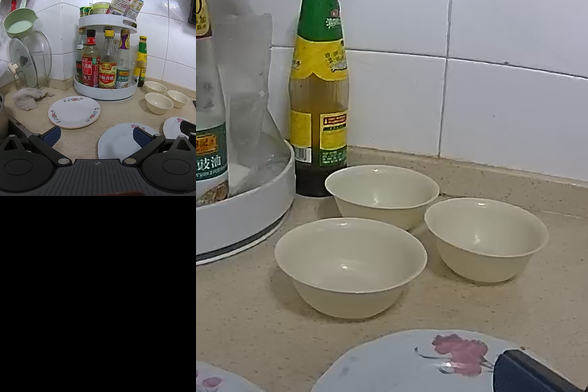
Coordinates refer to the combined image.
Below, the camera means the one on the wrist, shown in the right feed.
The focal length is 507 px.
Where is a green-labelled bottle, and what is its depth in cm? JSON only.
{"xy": [321, 85], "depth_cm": 53.8}
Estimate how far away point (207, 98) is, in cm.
41.8
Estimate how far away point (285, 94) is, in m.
0.640
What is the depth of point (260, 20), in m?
0.452
